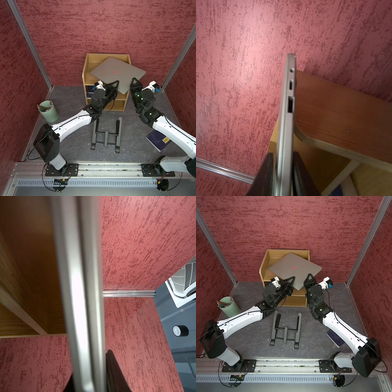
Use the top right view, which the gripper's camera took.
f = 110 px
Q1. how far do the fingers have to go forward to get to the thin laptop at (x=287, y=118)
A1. It's 0.6 cm.

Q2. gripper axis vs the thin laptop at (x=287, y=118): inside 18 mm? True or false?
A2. False

